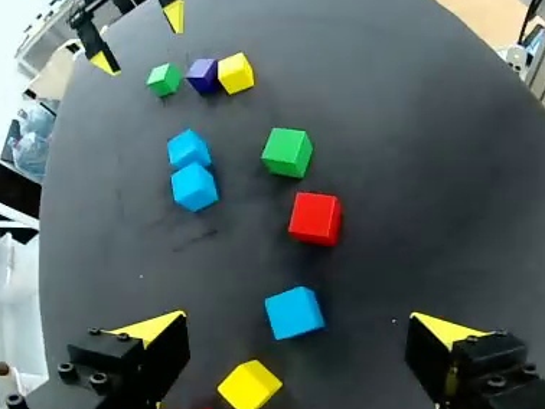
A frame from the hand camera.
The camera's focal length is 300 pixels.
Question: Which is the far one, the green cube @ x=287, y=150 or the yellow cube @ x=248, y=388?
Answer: the green cube

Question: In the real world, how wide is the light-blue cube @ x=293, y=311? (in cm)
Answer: 3.3 cm

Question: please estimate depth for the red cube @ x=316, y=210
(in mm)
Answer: 216 mm

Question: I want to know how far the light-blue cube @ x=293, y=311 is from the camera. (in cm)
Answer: 19.5 cm

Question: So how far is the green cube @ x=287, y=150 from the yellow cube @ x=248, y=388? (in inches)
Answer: 7.2 in

